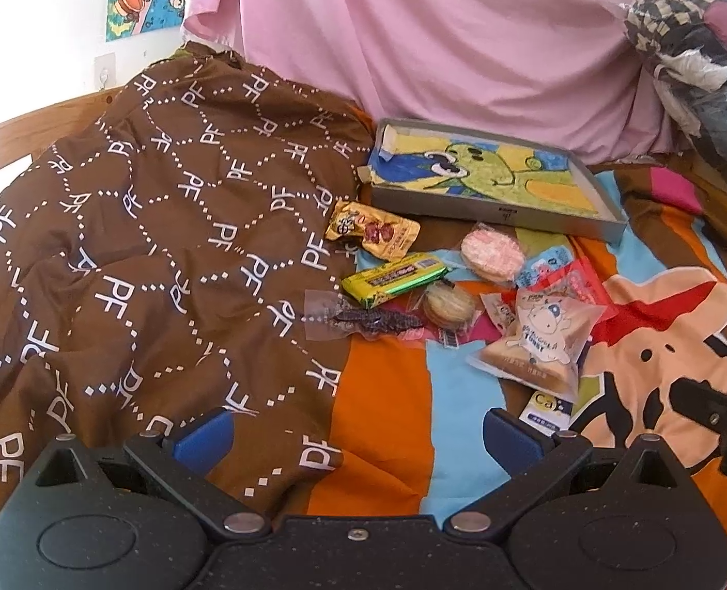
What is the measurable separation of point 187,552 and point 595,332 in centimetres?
43.3

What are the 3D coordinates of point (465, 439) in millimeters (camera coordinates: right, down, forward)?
(74, 103, 256)

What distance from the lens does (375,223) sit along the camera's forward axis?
16.83 inches

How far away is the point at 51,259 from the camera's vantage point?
8.73 inches

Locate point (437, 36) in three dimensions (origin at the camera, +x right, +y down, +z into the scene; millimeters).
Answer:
(128, -451, 555)

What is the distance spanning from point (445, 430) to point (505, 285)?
204mm

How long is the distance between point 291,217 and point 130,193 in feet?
0.553

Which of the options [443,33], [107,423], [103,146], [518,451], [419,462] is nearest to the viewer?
[518,451]

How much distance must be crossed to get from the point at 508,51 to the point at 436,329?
0.540 metres

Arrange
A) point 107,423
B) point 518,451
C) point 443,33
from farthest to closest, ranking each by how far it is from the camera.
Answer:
point 443,33
point 107,423
point 518,451

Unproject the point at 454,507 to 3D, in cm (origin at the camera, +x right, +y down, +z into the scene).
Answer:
(5.8, 13.2, 21.1)

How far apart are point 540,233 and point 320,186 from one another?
0.284 metres

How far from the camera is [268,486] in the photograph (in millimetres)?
174

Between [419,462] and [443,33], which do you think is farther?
[443,33]

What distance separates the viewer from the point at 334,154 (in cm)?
46.7

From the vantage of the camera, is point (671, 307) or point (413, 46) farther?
point (413, 46)

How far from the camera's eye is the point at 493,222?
458 millimetres

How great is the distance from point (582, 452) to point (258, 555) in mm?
78

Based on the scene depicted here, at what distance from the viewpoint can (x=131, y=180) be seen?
0.327 metres

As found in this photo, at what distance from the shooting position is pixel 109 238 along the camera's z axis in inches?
11.11

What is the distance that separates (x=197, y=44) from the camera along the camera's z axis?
1.527 ft

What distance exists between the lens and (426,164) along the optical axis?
0.566 m

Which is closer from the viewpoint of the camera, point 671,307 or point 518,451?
point 518,451
